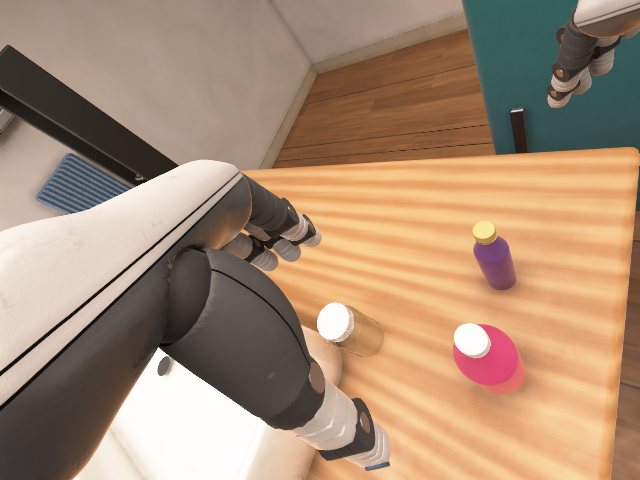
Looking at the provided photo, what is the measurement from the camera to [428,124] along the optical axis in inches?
78.20

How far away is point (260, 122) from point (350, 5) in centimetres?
111.2

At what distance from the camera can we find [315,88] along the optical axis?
2.99 m

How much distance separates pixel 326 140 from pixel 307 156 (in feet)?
0.65

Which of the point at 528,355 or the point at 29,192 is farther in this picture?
the point at 29,192

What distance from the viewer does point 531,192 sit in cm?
54.7

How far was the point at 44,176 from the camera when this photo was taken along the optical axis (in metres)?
1.65

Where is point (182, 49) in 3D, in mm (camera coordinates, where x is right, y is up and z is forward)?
(-928, 1285, 2114)

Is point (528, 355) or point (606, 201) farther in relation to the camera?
point (606, 201)

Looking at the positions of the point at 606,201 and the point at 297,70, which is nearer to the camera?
the point at 606,201

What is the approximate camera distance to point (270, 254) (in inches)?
11.30

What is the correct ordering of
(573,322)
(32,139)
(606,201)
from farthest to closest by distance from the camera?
(32,139) > (606,201) > (573,322)

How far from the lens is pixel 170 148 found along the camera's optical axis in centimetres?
212.2

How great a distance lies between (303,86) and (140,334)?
324.4 cm

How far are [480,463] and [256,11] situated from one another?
307.9 centimetres

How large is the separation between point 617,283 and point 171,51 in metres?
2.50

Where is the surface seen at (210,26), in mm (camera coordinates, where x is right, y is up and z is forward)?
(-784, 1529, 2243)

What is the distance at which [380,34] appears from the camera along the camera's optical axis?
250.1cm

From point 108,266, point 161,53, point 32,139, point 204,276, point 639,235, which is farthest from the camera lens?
point 161,53

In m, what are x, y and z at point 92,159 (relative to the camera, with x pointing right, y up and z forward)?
(-0.934, 0.330, 1.286)

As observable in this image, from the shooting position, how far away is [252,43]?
8.266ft

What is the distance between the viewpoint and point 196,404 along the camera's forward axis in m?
0.72

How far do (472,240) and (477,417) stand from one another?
0.28 m
